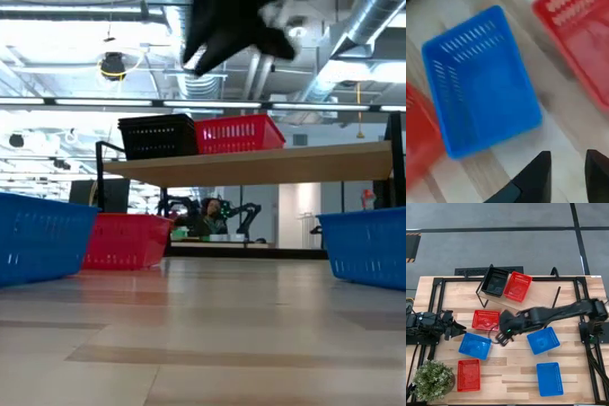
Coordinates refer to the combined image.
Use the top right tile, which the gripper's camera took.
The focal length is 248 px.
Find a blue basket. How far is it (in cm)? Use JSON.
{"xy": [482, 80], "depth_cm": 34.2}
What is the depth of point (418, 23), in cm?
39.8
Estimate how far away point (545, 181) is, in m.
0.076
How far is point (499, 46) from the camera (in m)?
0.346
